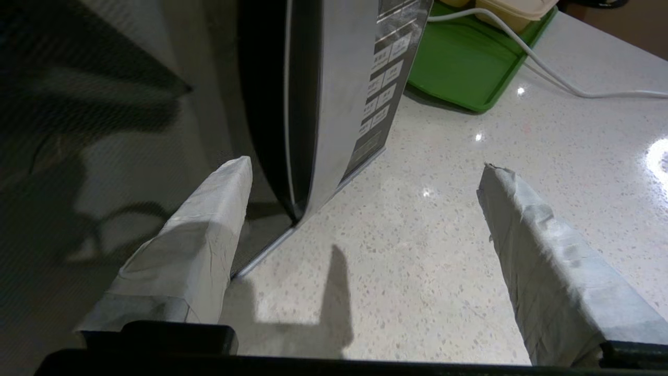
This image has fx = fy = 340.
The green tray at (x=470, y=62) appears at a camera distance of 19.1 in.
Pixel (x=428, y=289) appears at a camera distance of 11.3 in.
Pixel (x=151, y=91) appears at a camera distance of 4.5 in.
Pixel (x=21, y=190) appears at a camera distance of 4.0 in.
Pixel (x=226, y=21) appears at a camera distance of 4.8 in.
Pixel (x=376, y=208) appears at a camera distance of 13.0 in.
